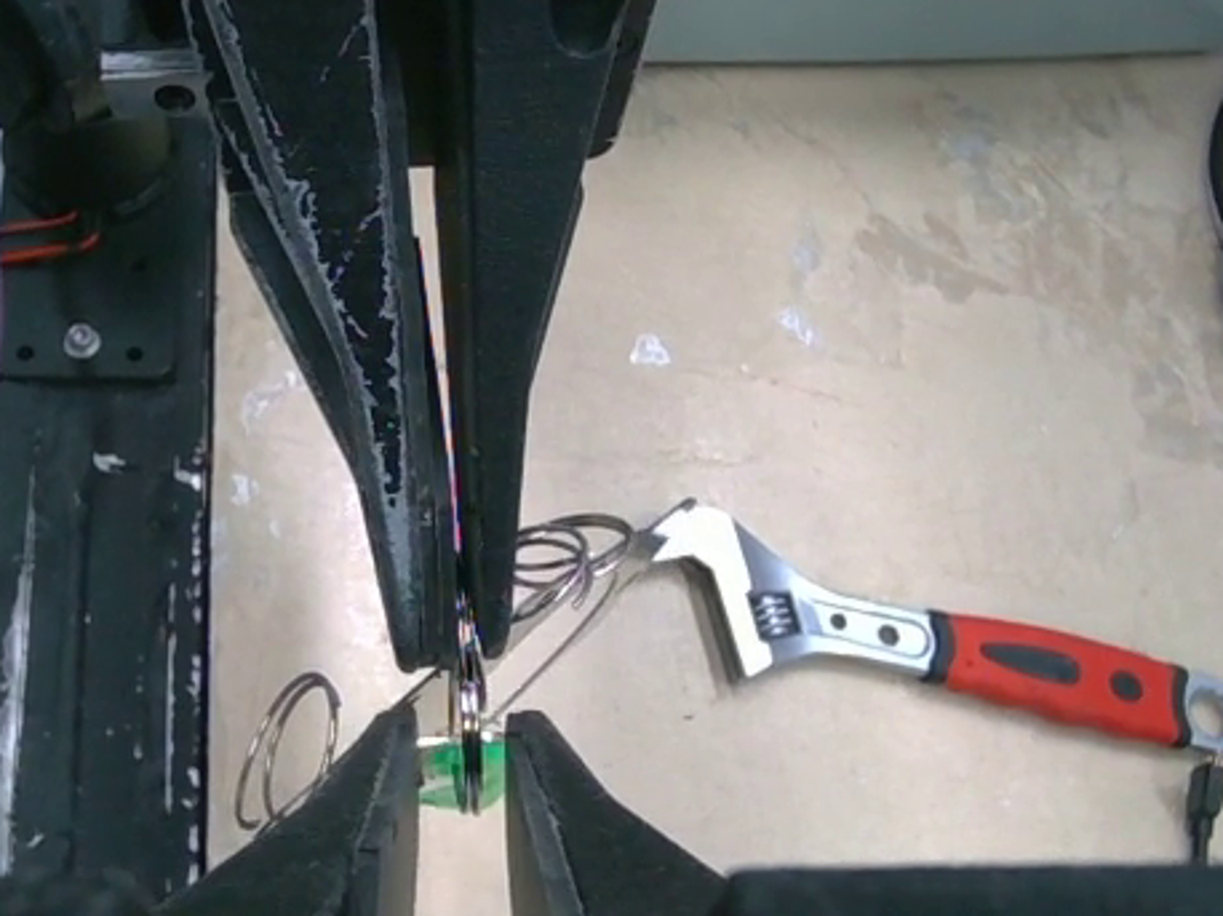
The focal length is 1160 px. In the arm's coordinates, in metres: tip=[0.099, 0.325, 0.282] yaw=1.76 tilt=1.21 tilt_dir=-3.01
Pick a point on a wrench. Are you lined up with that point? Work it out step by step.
Wrench: at (1082, 682)
Spot straight below the gripper: (352, 865)
Gap right in the picture ≈ 0.277 m
Gap up in the picture ≈ 0.068 m
Picture right, in the arm's axes = (cos(yaw), sin(yaw)) = (cos(1.76), sin(1.76)) = (-0.188, 0.982)
Picture up, in the arm's axes = (-sin(yaw), cos(yaw)) = (-0.982, -0.188)
Move = gap right · picture right + gap up · picture up = 0.277 · (-0.188, 0.982) + 0.068 · (-0.982, -0.188) = (-0.119, 0.259) m
Target = tip + move = (0.099, 0.325) + (-0.119, 0.259) = (-0.020, 0.584) m
Length of the move = √((-0.119)² + 0.259²) = 0.285 m
Lined up (within 0.02 m)? 0.285 ≥ 0.02, so no
